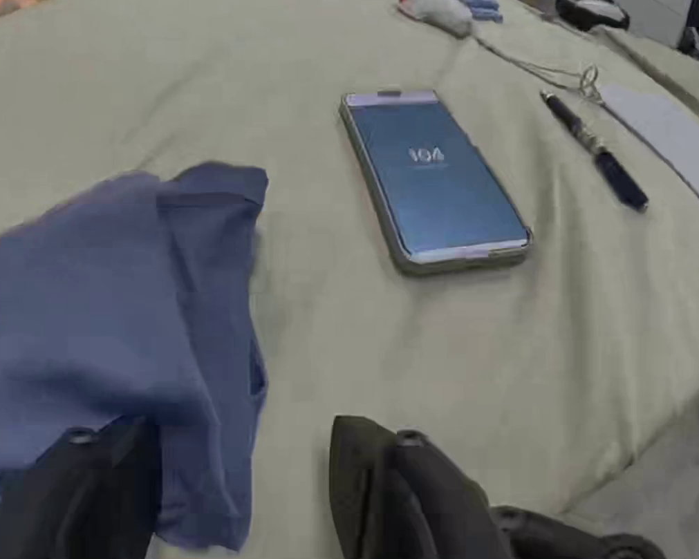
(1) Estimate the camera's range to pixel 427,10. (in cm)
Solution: about 39.8 cm
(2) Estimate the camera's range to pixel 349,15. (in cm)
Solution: about 39.7 cm
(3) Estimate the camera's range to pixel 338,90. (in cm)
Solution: about 27.5 cm
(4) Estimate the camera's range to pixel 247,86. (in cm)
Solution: about 27.2 cm
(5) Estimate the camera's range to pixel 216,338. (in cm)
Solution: about 11.7 cm
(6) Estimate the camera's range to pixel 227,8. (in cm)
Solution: about 40.8 cm
